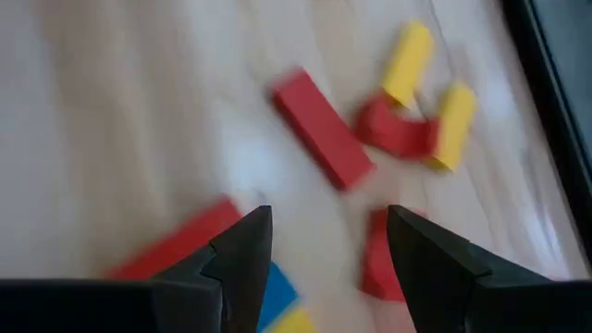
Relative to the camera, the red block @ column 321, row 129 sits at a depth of 20.7 cm.
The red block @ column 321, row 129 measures 3.1 cm across.
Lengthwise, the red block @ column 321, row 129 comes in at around 8.6 cm.
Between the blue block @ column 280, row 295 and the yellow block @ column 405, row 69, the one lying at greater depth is the yellow block.
